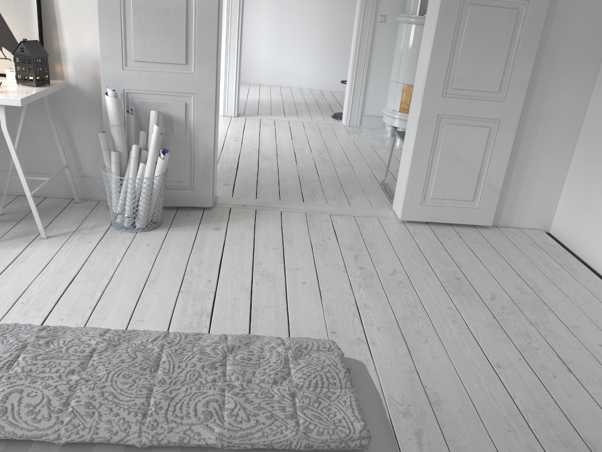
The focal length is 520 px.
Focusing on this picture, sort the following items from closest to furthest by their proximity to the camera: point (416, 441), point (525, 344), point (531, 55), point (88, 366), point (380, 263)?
point (88, 366) < point (416, 441) < point (525, 344) < point (380, 263) < point (531, 55)

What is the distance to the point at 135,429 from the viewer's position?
0.96 m

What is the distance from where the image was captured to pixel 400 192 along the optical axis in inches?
146

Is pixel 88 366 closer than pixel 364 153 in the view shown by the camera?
Yes

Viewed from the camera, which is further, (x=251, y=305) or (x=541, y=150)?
(x=541, y=150)

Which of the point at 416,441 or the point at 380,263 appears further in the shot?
the point at 380,263

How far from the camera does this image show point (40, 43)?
304 centimetres

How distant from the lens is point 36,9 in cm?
298

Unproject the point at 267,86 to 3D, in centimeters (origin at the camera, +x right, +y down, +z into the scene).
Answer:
(-56, -232, 882)

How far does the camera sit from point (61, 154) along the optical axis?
330 centimetres

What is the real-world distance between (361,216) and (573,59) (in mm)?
1691

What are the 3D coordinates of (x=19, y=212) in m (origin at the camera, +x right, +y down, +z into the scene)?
(-1.74, -0.07, 3.21)

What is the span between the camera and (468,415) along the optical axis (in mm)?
1933

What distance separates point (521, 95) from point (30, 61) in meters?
2.98

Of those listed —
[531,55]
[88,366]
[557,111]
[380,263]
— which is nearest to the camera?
[88,366]

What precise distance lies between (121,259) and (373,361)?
1.45 metres

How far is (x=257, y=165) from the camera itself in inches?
181

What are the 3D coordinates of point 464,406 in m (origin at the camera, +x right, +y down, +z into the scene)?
(0.62, 0.69, 1.98)

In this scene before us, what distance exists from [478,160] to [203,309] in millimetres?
2135

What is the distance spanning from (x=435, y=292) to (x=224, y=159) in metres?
2.54

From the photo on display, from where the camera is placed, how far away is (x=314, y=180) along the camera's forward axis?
436 cm

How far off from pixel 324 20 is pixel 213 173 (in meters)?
6.01

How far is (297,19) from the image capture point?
8565 mm
